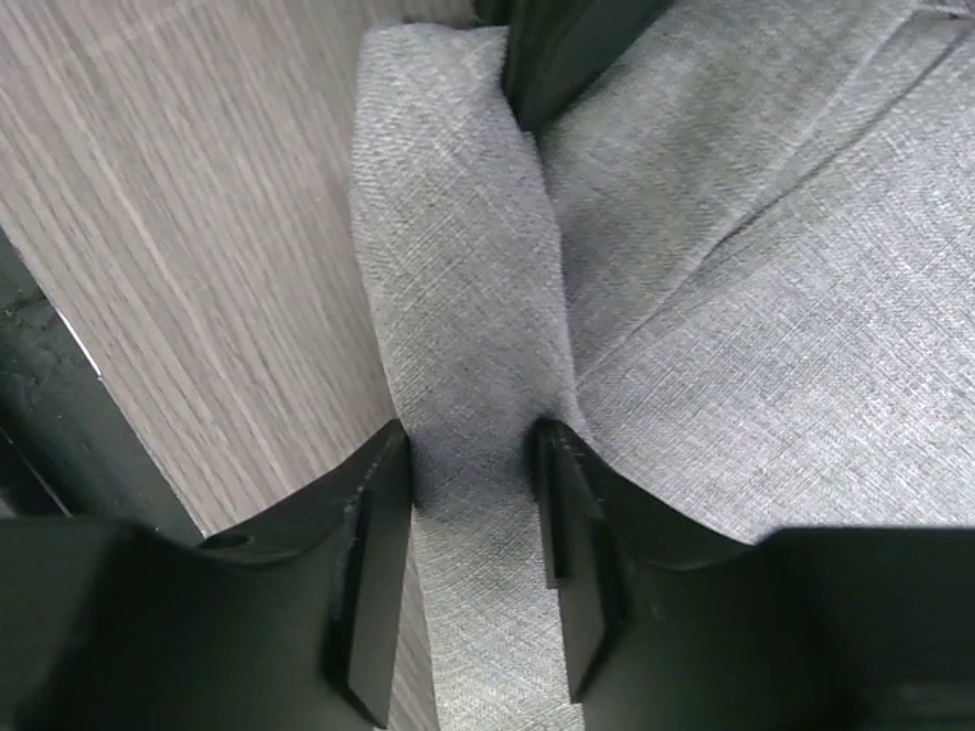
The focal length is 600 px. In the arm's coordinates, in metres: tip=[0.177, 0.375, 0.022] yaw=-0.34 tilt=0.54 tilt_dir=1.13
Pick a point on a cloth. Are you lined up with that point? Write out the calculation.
Cloth: pixel (722, 274)
Spot straight below the gripper: (478, 437)
Gap right in the picture ≈ 0.059 m
Gap up in the picture ≈ 0.040 m
Picture right, in the arm's axes = (cos(yaw), sin(yaw)) = (cos(-0.34), sin(-0.34)) = (0.943, -0.333)
Picture up, in the arm's axes = (-sin(yaw), cos(yaw)) = (0.333, 0.943)
Move = gap right * picture right + gap up * picture up = 0.059 * (0.943, -0.333) + 0.040 * (0.333, 0.943) = (0.069, 0.018) m
New position = tip + move = (0.177, 0.375) + (0.069, 0.018) = (0.246, 0.393) m
Distance to move = sqrt(0.069^2 + 0.018^2) = 0.071 m
Lined up (within 0.02 m)? 0.071 >= 0.02, so no
